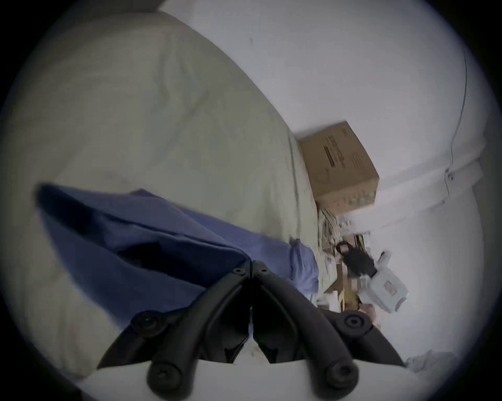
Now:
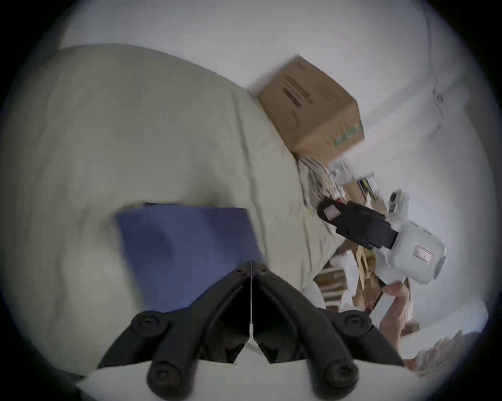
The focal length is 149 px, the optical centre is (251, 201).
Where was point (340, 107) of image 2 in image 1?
[364, 178]
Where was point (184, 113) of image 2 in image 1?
[266, 148]
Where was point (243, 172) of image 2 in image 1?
[294, 213]
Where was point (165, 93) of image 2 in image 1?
[254, 121]
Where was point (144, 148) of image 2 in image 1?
[250, 173]
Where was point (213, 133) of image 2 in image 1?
[281, 173]
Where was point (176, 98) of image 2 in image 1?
[260, 130]
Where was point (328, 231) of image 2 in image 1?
[327, 271]
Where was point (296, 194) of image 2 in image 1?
[314, 238]
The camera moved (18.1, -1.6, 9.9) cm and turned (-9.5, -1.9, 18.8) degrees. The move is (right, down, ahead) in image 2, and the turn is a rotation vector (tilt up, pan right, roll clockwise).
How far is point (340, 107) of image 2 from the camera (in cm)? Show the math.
In image 1: (364, 178)
Lens distortion: too large to triangulate
Depth ≈ 62.9 cm
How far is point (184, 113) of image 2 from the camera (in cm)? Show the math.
In image 1: (266, 148)
Lens distortion: too large to triangulate
Depth ≈ 34.1 cm
